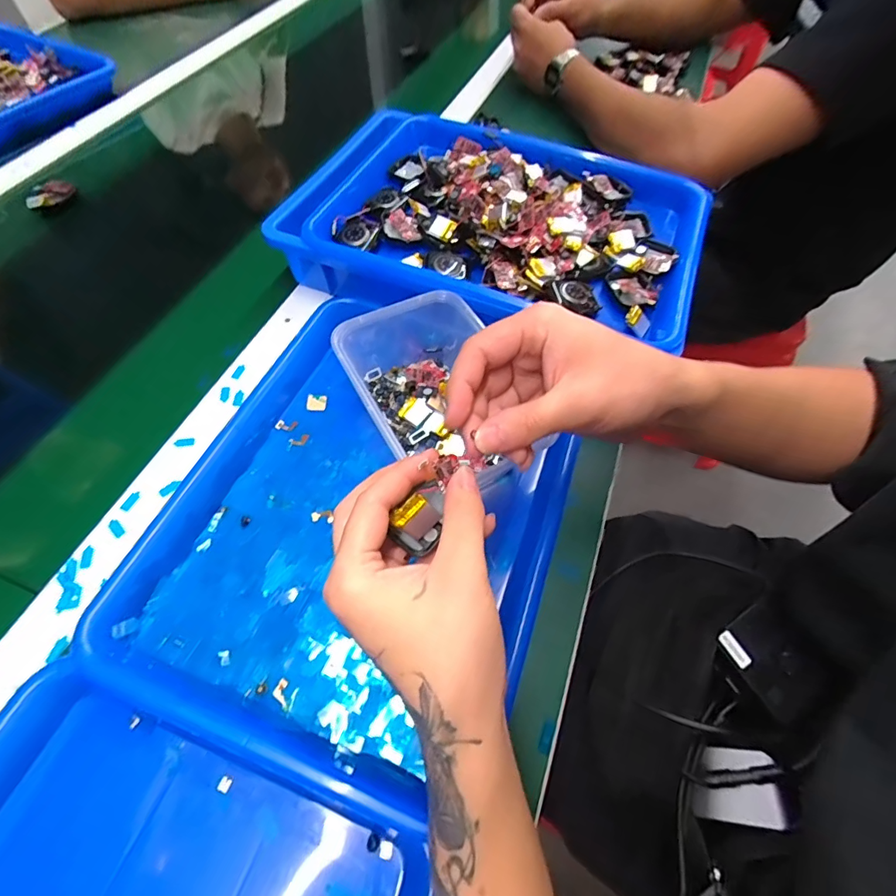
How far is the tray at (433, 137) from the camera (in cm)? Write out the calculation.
Edges: (263, 222), (691, 304)
Actual size ≈ 42.4 cm
Size in the image = √((691 − 263)² + (304 − 222)²) = 436 px
Focal length ≈ 450 px
Distance from the camera = focal length × actual size / size in the image = 450 × 42.4 / 436 = 43.8 cm
